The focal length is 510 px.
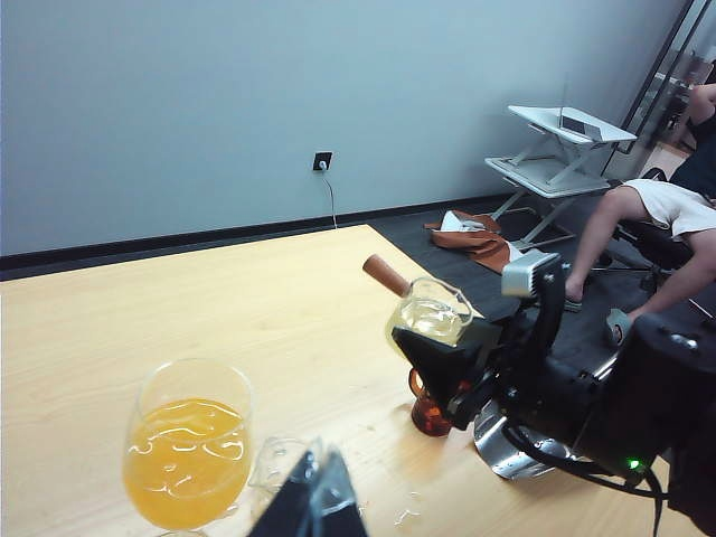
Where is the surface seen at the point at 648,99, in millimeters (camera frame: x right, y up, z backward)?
(2093, 1275, -3807)

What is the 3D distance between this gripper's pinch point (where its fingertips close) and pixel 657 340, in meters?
0.293

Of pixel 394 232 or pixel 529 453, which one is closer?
pixel 529 453

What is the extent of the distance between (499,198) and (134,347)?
3.283 meters

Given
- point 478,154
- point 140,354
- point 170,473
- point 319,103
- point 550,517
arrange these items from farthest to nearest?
point 478,154
point 319,103
point 140,354
point 550,517
point 170,473

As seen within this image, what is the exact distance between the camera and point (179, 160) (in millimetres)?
1972

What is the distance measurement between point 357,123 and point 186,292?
1.903 meters

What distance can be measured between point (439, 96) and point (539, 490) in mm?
2392

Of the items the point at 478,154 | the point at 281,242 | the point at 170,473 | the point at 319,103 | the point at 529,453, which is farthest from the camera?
the point at 478,154

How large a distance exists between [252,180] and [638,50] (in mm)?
2915

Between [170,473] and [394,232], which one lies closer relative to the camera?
[170,473]

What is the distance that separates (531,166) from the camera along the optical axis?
3209mm

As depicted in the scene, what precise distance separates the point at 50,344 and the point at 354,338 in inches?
14.04

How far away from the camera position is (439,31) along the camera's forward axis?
7.884ft

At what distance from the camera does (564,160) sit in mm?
3412

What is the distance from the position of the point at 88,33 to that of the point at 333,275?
1.280m

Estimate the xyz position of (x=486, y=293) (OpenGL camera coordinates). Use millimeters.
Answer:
(591, -119, -2532)

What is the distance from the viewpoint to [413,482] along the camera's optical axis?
1.719ft

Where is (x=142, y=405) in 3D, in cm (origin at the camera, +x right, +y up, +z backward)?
(-12.8, -7.8, -29.2)

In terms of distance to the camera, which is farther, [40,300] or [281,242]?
[281,242]

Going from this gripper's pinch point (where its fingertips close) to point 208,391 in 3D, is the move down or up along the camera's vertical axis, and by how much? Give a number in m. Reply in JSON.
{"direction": "down", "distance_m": 0.039}

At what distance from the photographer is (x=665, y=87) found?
12.124 feet

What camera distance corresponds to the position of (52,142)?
5.419 feet

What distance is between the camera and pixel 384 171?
9.013 feet

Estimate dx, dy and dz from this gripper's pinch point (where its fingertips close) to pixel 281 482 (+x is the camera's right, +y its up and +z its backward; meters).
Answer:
(-0.073, -0.166, -0.393)

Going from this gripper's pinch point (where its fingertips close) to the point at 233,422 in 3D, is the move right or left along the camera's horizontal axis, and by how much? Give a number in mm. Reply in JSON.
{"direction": "left", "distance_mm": 73}

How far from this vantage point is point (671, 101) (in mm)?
3690
